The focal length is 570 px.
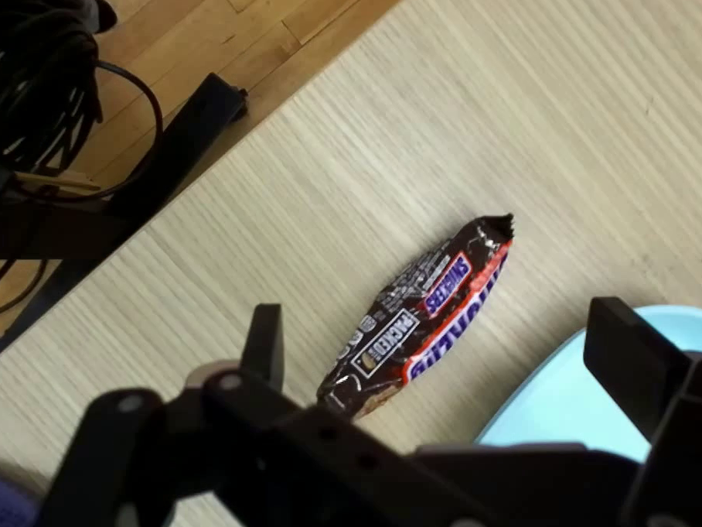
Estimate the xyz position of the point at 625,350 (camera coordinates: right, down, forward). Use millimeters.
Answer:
(67, 21, 142)

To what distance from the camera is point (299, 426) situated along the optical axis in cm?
9.3

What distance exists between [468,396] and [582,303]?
0.07 meters

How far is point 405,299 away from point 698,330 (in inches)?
5.36

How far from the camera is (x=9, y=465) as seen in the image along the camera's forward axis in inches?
10.54

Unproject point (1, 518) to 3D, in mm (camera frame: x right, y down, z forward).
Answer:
(-163, 119, 258)

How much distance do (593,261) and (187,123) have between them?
2.895 ft

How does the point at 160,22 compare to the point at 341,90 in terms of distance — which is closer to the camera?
the point at 341,90

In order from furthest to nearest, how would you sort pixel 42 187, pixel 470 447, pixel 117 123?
pixel 117 123
pixel 42 187
pixel 470 447

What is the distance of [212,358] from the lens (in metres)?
0.27

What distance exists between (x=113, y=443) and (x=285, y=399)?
0.03m

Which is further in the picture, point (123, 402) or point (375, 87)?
point (375, 87)

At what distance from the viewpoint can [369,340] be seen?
0.26 meters

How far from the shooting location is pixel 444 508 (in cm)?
7.4

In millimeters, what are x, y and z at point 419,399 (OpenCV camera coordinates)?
(33, 66, 278)

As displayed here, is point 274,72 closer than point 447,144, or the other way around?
point 447,144

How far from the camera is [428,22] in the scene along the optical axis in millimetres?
278

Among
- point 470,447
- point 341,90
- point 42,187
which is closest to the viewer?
point 470,447

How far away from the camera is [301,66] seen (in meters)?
1.07

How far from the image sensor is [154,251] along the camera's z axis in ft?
0.89

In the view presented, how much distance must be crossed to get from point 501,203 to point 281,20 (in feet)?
3.00

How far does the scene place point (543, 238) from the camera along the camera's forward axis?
0.921 feet
